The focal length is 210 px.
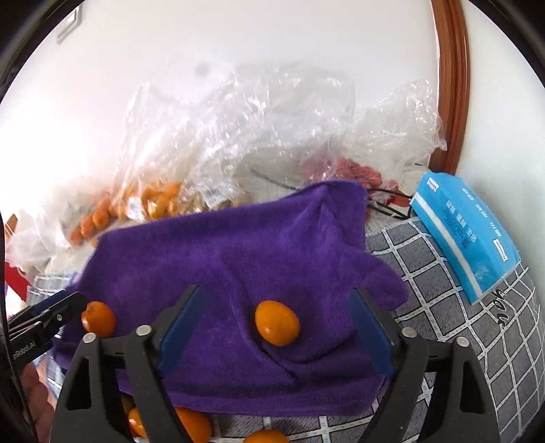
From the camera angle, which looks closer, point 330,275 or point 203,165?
point 330,275

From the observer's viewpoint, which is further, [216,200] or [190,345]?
[216,200]

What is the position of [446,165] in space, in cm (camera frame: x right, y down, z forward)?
(40.6, -15.9, 36.0)

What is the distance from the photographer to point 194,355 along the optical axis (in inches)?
5.96

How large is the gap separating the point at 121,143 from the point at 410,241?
17.38 inches

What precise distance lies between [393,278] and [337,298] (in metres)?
0.05

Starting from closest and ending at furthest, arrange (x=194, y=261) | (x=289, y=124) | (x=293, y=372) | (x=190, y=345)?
1. (x=293, y=372)
2. (x=190, y=345)
3. (x=289, y=124)
4. (x=194, y=261)

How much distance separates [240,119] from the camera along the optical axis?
219mm

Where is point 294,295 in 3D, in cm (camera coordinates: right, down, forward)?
(1.7, 5.8, 18.6)

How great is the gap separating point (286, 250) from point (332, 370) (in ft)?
0.43

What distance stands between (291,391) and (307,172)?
0.24m

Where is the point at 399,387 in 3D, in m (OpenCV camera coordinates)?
(0.037, 0.047, 0.042)

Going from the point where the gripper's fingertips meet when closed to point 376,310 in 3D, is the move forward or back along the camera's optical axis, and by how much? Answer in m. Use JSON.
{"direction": "back", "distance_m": 0.046}

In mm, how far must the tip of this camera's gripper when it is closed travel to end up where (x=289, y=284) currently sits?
68

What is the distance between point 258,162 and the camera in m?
0.24

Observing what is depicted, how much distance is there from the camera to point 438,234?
0.621 ft

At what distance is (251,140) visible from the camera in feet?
0.75

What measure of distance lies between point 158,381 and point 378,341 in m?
0.08

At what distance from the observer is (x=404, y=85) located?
0.772ft

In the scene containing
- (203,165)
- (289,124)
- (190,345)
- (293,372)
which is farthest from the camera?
(203,165)

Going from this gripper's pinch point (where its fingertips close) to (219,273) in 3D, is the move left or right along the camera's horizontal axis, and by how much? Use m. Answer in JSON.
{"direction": "left", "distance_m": 0.060}

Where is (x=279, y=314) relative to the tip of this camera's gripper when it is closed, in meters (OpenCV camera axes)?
(0.001, 0.025, 0.020)

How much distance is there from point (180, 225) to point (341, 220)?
0.638ft

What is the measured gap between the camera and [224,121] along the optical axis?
0.23 meters

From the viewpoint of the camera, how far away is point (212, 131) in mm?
252

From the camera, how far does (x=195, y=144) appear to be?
0.28 metres

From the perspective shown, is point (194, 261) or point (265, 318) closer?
point (265, 318)
